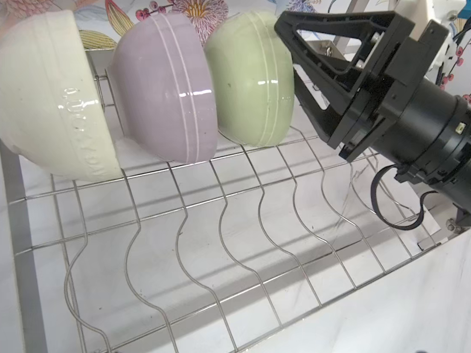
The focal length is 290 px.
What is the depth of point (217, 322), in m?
0.252
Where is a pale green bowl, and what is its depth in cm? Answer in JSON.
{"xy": [247, 55], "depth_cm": 23.1}
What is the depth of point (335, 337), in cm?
27.3
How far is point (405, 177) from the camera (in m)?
0.214
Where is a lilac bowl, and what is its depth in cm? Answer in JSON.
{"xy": [156, 70], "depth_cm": 19.8}
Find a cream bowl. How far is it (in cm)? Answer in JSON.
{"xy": [37, 85], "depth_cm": 16.9}
